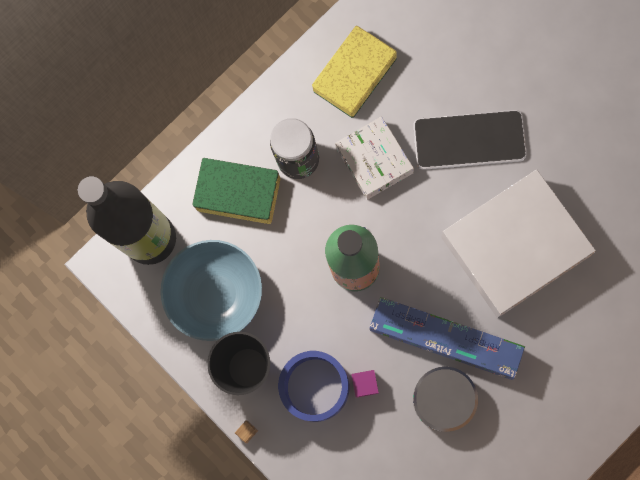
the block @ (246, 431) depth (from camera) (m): 1.44
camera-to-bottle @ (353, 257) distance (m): 1.32
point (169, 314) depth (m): 1.45
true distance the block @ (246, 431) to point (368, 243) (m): 0.31
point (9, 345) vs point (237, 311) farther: point (9, 345)
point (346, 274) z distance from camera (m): 1.35
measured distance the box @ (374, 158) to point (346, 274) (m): 0.21
